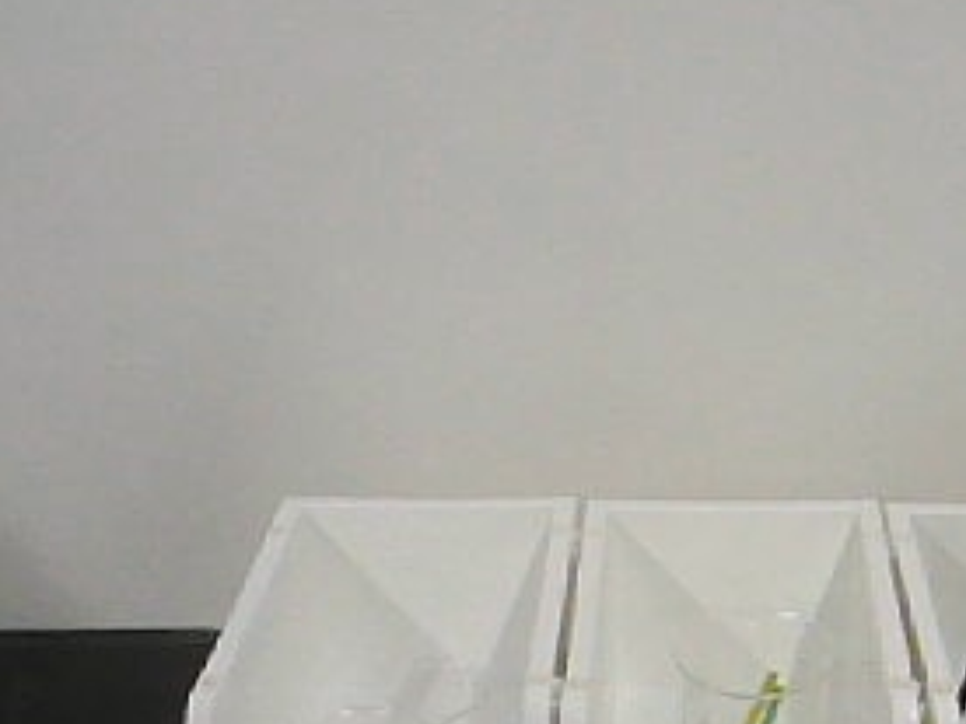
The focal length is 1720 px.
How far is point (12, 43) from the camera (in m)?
0.87
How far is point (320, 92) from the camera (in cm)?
87.4
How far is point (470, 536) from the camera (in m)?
0.90
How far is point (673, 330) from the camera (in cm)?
93.0
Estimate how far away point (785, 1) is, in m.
0.86
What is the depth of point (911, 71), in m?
0.87
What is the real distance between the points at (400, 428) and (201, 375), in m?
0.11
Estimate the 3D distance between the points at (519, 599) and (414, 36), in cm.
29.6
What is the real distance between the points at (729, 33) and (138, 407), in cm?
38.2
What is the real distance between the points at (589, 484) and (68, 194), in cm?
31.5
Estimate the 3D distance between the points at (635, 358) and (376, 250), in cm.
14.9
